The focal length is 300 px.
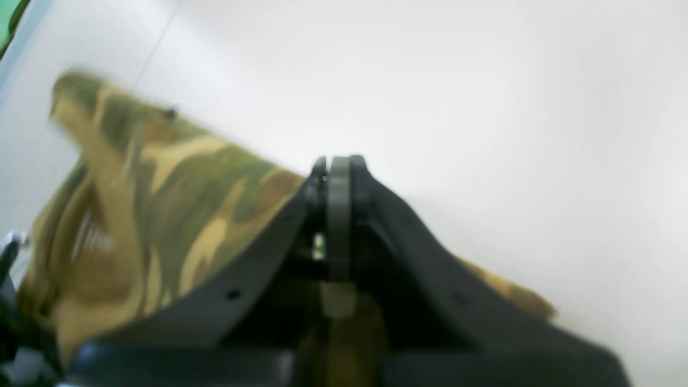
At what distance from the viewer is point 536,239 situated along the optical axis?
11.2 centimetres

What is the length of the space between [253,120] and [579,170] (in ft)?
0.533

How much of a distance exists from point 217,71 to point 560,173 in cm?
20.4

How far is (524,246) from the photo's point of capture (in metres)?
0.113

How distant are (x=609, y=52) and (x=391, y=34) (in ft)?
0.304

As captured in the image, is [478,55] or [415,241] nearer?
[415,241]

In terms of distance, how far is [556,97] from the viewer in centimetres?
11.8

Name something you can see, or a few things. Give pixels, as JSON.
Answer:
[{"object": "T-shirt", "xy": [188, 205]}]

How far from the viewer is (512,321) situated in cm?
5.3

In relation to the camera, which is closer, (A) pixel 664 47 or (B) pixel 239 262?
(B) pixel 239 262

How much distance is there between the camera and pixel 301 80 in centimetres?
16.9

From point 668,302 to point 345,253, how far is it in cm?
10.8

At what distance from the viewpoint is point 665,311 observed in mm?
95

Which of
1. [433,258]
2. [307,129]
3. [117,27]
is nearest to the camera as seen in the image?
[433,258]

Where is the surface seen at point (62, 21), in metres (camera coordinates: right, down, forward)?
(-0.299, -0.182, 0.305)

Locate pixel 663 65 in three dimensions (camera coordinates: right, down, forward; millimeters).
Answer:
(117, -47, 106)

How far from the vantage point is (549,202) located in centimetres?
11.3

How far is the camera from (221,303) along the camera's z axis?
57 mm
